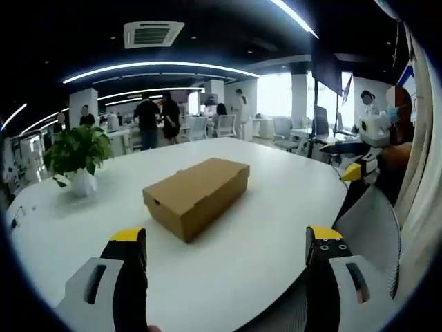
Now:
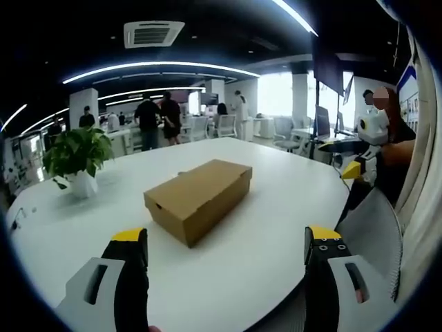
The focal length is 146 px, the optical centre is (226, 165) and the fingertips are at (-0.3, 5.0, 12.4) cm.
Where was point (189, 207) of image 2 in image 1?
[187, 202]
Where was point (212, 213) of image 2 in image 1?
[209, 209]
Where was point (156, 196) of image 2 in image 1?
[154, 192]
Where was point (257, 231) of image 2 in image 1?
[254, 227]
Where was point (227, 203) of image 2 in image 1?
[225, 199]
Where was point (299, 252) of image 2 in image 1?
[298, 248]
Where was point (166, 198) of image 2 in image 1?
[164, 194]
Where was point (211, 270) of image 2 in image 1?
[209, 265]
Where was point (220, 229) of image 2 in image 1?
[218, 226]
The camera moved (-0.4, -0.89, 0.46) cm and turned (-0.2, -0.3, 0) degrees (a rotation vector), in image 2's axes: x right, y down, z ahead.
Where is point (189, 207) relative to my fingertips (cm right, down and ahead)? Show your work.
Match in image 1: (187, 202)
Lens distortion: small
With the camera's turn undone = (187, 202) rotated by (0.2, 0.3, 0) degrees = (188, 201)
Parallax in y = 201 − 207 = -6 px, too small to triangulate
Estimated depth ≈ 27.8 cm
Right of the camera ≈ -7.3 cm
Down from the camera ≈ 8.4 cm
Offset = (right, down, depth) − fingertips = (-7.3, 8.4, 27.8) − (-0.3, 5.0, 12.4) = (-7.0, 3.4, 15.4) cm
Is that point where the fingertips would close? no
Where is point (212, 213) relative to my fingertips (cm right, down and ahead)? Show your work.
Match in image 1: (209, 209)
Lens distortion: small
With the camera's turn undone = (209, 209) rotated by (0.2, 0.3, 0) degrees = (210, 208)
Parallax in y = 208 − 213 = -5 px, too small to triangulate
Estimated depth ≈ 32.2 cm
Right of the camera ≈ -3.2 cm
Down from the camera ≈ 11.1 cm
Offset = (right, down, depth) − fingertips = (-3.2, 11.1, 32.2) − (-0.3, 5.0, 12.4) = (-2.9, 6.1, 19.8) cm
Is that point where the fingertips would close? no
